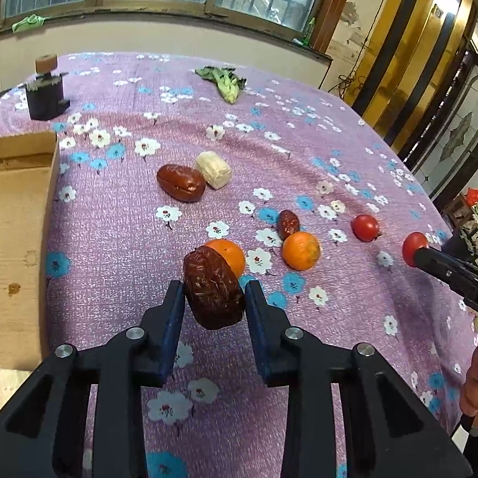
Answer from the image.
To end up at the wrinkled dark date at (213, 292), should the small date at (289, 223) be nudged left or right?
Answer: left
Toward the wrinkled dark date at (213, 292) in the image: is the large date at (181, 183) moved up or down?
Answer: down
I'm curious, is the large date at (181, 183) wider than 0.05 m?
Answer: no
